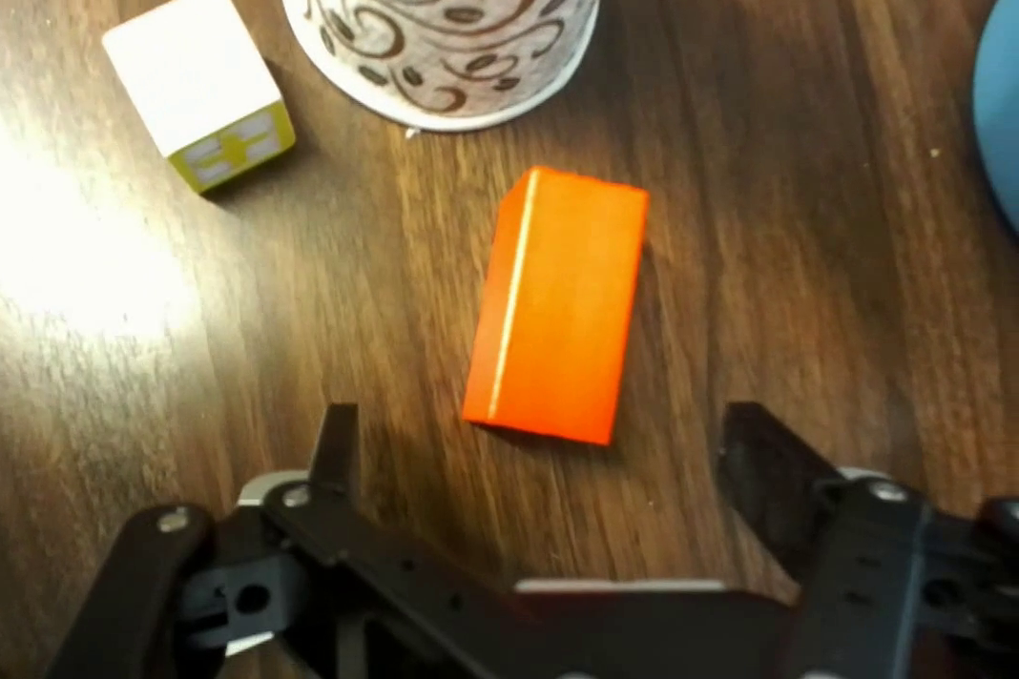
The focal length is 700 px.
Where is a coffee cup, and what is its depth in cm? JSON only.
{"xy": [450, 50], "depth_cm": 15.1}
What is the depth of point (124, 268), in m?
0.173
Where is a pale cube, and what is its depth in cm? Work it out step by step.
Location: (208, 88)
Edge pixels: (142, 120), (260, 57)
Span in the image = sqrt((260 - 142)^2 + (120 - 57)^2) = 134 px
Physical span ≈ 2.9 cm
Distance from the camera = focal length * physical span / span in the image = 700 * 2.9 / 134 = 15.1 cm
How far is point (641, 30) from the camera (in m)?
0.191
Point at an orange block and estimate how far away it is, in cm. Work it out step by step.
Location: (561, 307)
Edge pixels: (535, 434), (579, 174)
Span in the image = sqrt((579 - 535)^2 + (434 - 174)^2) = 264 px
Physical span ≈ 5.8 cm
Distance from the camera = focal length * physical span / span in the image = 700 * 5.8 / 264 = 15.4 cm
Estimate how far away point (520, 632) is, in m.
0.077
